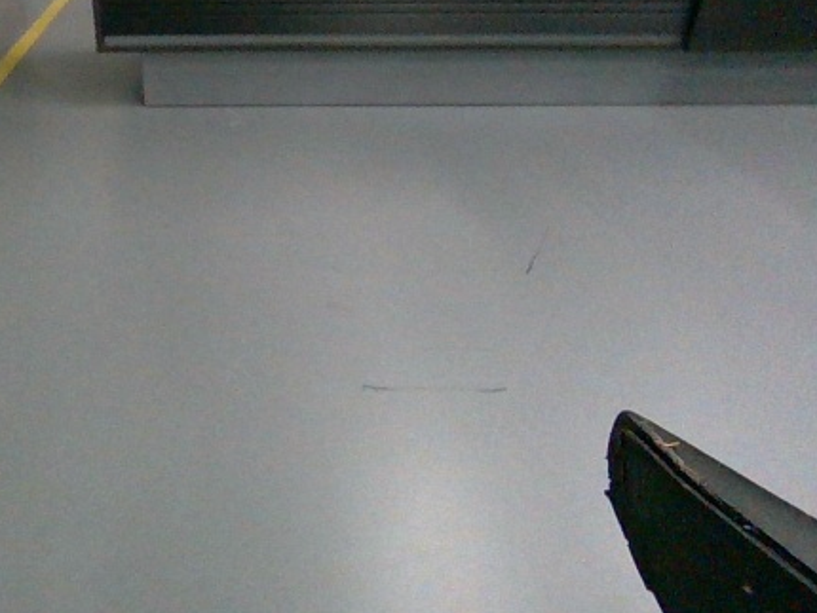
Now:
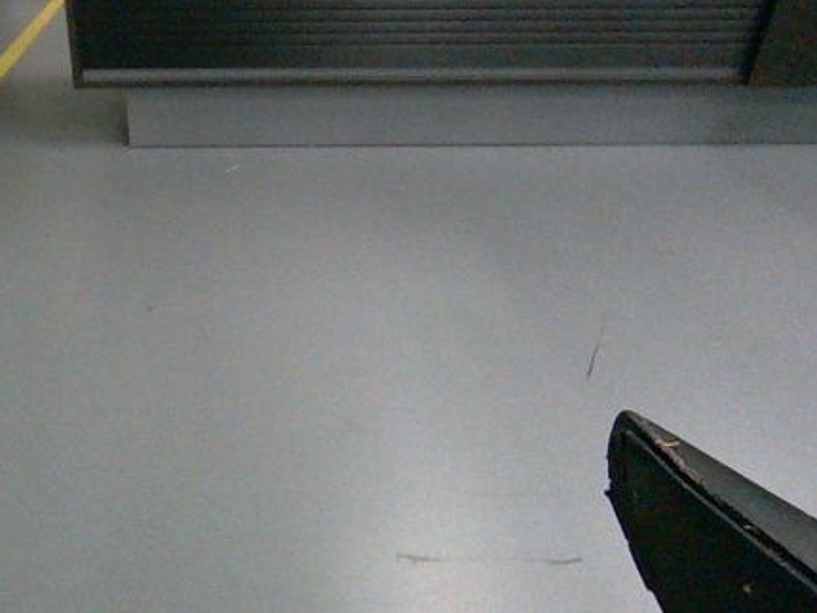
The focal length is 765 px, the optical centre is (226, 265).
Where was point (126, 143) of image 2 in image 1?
[141, 103]
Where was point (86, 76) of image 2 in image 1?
[108, 42]
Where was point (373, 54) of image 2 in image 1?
[360, 22]
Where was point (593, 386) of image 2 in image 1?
[537, 281]
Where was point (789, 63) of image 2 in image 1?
[723, 30]
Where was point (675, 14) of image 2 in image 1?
out of view
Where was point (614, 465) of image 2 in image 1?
on the gripper
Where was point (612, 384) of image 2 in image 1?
[553, 280]
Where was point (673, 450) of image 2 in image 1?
on the gripper
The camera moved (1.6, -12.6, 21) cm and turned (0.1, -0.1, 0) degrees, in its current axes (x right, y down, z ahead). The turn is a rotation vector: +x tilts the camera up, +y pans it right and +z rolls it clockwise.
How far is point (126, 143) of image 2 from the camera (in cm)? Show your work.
Same point in image 1: (141, 103)
Lens distortion: small
With the camera's turn undone = (141, 103) rotated by (-0.1, 0.1, 0) degrees = (142, 104)
Parallax in y = 104 - 143 = -39 px
Pixels from centre = 104 - 265 = -161 px
Depth = (focal length × move down - pixels from centre × move ahead) / parallax = (765 × (-12.6) - (-161) × 21) / (-39) = (-9639 - (-3381)) / (-39) = -6258 / (-39) = 160.5 cm
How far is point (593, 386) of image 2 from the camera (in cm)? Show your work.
Same point in image 1: (537, 281)
Lens distortion: small
With the camera's turn undone = (537, 281) rotated by (-0.1, 0.1, 0) degrees = (539, 282)
Parallax in y = 282 - 386 = -104 px
Pixels from centre = 282 - 265 = 17 px
Depth = (focal length × move down - pixels from centre × move ahead) / parallax = (765 × (-12.6) - 17 × 21) / (-104) = (-9639 - 357) / (-104) = -9996 / (-104) = 96.1 cm
